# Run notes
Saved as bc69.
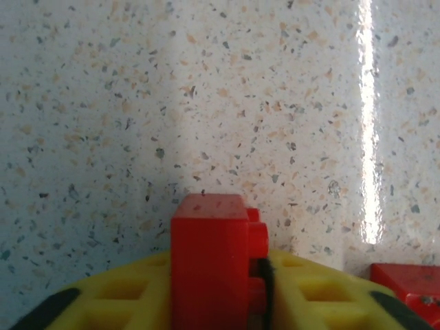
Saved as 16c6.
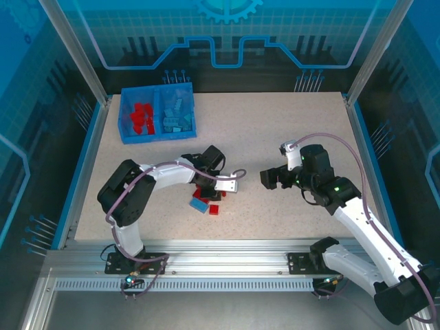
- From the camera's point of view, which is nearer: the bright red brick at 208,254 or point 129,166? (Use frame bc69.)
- The bright red brick at 208,254.
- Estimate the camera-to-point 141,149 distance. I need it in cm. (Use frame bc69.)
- 9.6 centimetres.
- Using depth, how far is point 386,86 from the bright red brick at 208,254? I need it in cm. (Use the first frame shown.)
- 7.9 centimetres.
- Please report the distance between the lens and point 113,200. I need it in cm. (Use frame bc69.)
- 9.9 centimetres.
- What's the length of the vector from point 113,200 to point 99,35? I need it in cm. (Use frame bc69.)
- 5.9 centimetres.
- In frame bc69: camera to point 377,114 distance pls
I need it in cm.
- 8.9 centimetres.
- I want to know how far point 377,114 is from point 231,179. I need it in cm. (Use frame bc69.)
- 5.4 centimetres.
